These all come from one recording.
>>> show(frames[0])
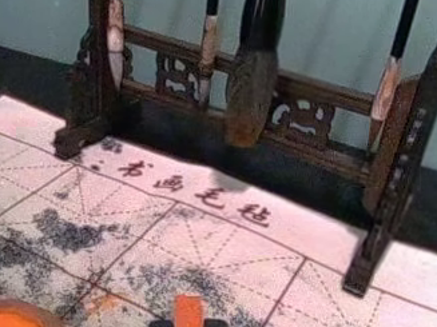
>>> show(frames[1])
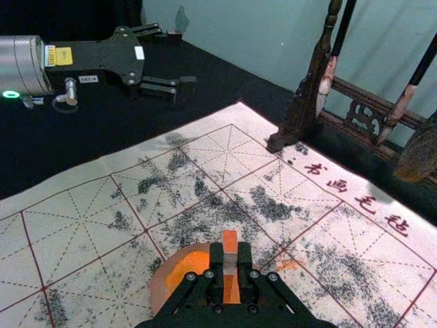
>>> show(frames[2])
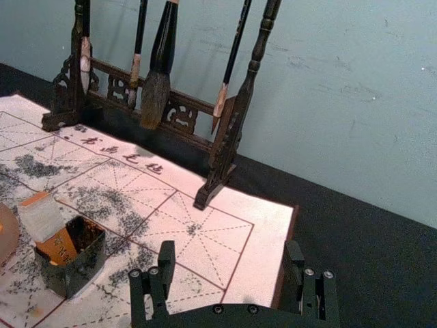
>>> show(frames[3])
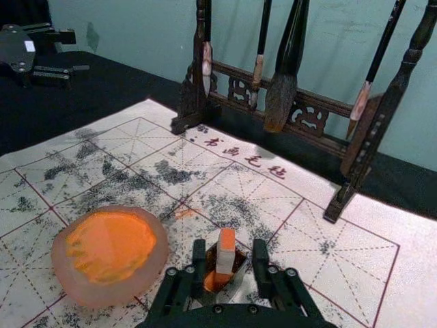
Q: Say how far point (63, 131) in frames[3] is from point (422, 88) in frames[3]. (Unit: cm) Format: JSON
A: {"value_cm": 49.8}
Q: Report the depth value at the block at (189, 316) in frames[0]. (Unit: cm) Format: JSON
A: {"value_cm": 16.0}
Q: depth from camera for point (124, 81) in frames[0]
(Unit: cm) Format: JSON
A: {"value_cm": 42.3}
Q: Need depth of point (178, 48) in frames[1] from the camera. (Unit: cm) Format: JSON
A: {"value_cm": 66.0}
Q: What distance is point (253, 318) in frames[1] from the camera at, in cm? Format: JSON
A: {"value_cm": 9.7}
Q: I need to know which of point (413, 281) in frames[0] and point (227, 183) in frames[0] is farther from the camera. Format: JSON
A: {"value": "point (227, 183) in frames[0]"}
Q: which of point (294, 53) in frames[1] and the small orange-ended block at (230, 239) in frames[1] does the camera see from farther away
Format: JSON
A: {"value": "point (294, 53) in frames[1]"}
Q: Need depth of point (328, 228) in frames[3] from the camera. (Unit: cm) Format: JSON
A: {"value_cm": 27.7}
